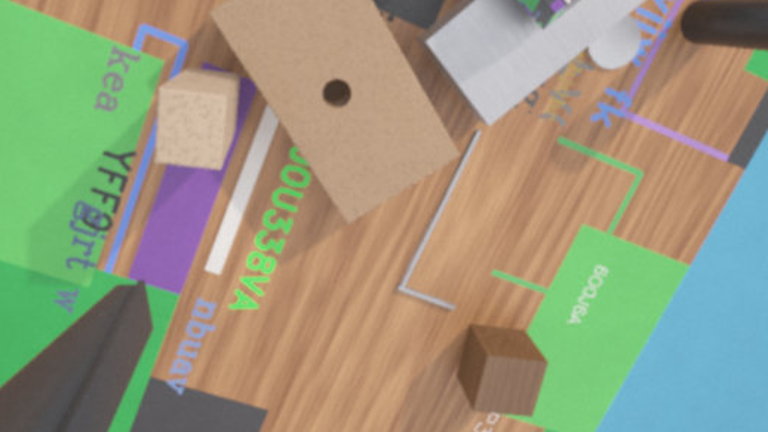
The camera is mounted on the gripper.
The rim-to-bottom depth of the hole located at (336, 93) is 17 millimeters.
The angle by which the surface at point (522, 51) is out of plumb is 90°.
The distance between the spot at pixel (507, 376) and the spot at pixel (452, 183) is 90 millimeters.
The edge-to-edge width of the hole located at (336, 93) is 11 millimeters.
